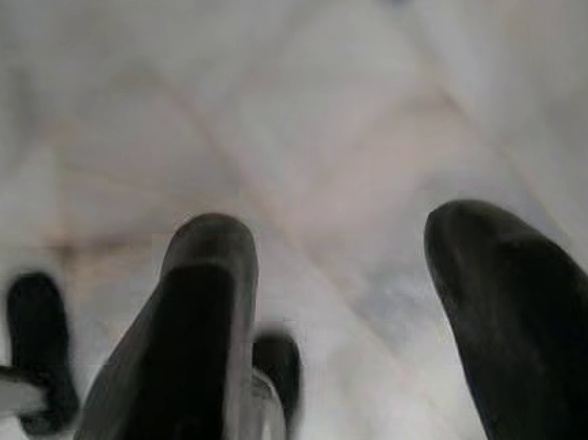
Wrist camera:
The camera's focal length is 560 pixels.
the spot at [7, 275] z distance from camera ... 65.0 centimetres
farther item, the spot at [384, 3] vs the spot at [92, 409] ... the spot at [384, 3]
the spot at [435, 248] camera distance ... 9.7 centimetres
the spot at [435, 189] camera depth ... 64.3 centimetres
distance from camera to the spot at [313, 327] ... 64.4 centimetres
